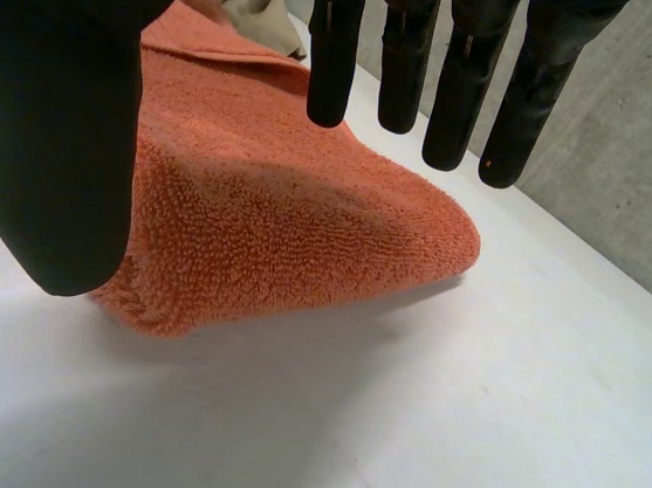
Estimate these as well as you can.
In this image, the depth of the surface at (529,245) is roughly 0.41 meters.
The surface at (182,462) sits 0.11 meters from the camera.
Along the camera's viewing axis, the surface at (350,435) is 0.15 meters out.
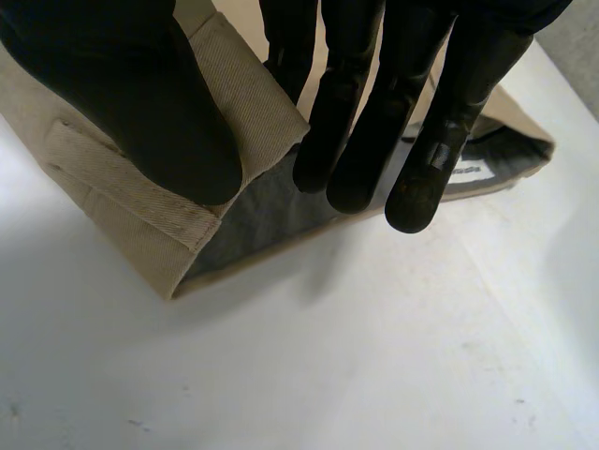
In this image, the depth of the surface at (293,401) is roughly 0.14 meters.
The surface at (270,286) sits 0.15 meters from the camera.
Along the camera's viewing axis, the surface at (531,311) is 0.24 meters out.
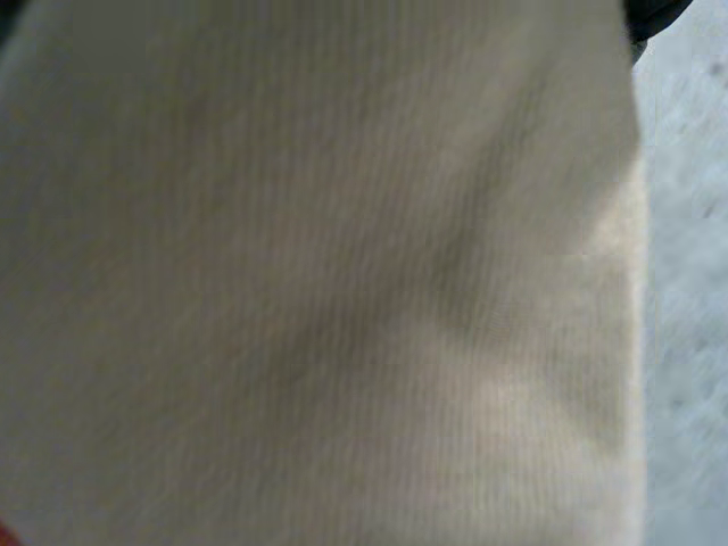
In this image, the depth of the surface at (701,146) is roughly 0.54 meters.
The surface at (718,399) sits 0.46 meters from the camera.
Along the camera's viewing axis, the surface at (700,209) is 0.52 meters out.
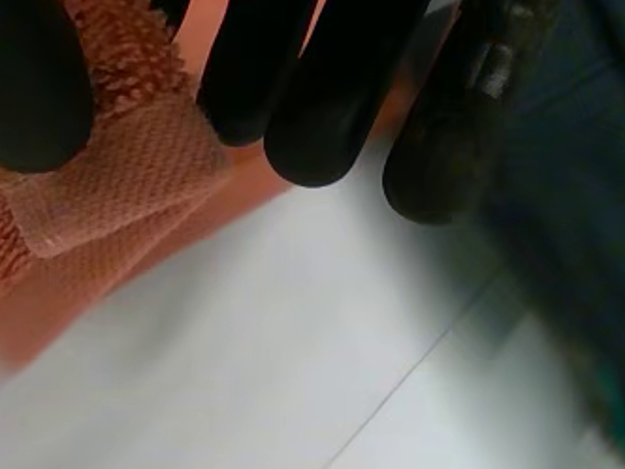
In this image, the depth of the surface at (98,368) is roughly 0.21 meters.
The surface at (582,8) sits 0.24 meters from the camera.
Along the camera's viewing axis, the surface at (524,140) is 0.24 meters out.
